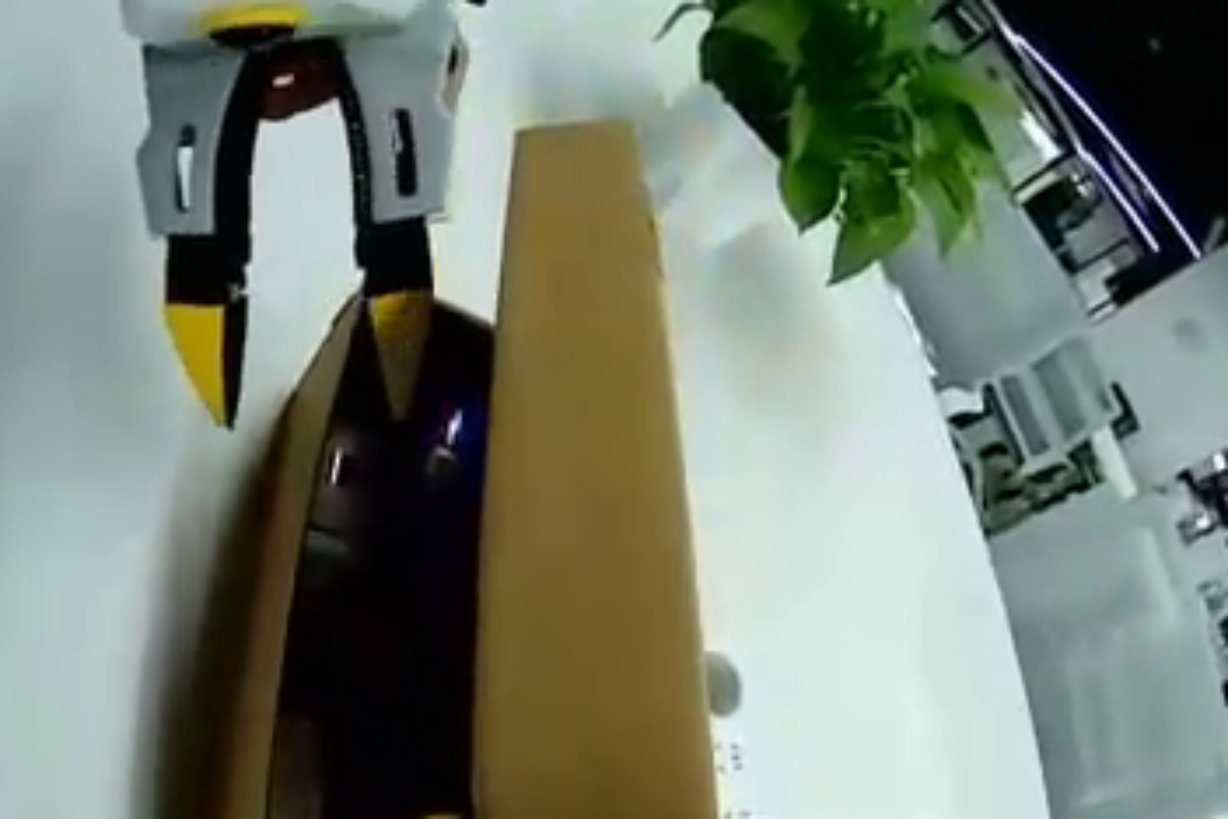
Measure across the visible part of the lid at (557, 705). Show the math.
Actual size ≈ 4.0 cm
Edge pixels: (473, 709), (707, 699)
Size in pixels = √((707 − 473)² + (709 − 699)²) = 234 px
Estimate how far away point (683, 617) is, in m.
0.130
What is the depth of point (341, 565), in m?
0.249
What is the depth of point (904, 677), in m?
0.574
